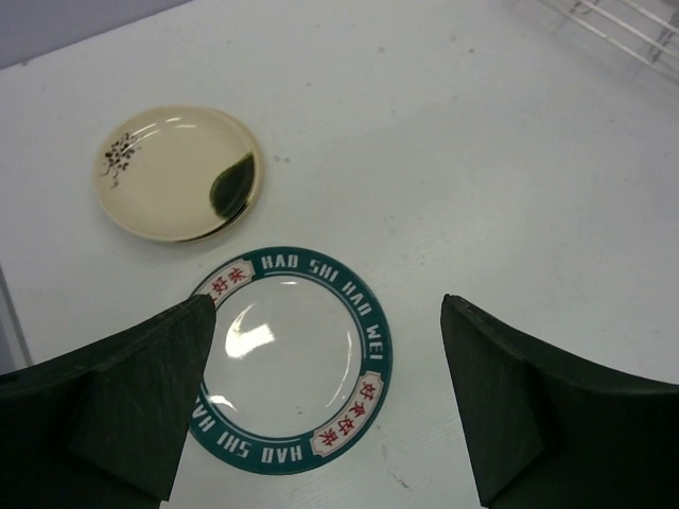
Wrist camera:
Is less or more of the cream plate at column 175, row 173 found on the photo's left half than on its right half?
More.
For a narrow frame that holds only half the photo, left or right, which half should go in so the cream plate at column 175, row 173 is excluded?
Right.
